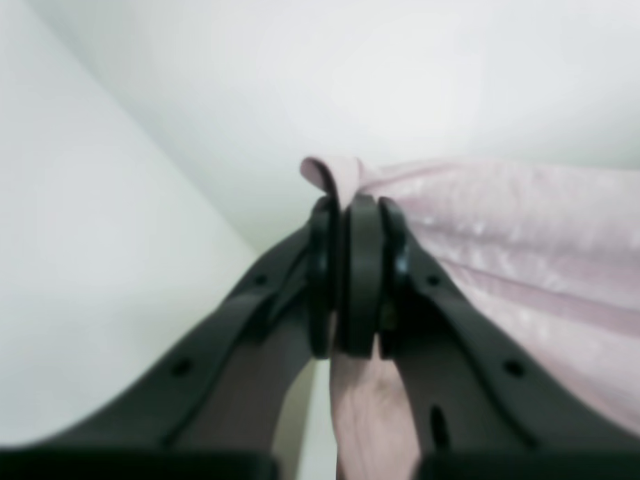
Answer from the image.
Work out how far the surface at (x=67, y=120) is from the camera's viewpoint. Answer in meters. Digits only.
0.514

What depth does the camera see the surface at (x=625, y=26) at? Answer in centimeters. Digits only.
37.6

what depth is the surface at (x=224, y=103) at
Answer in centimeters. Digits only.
55.3

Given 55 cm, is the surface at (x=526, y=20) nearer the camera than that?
Yes.

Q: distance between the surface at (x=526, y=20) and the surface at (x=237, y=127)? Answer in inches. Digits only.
15.9

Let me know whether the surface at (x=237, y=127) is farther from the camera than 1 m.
No.

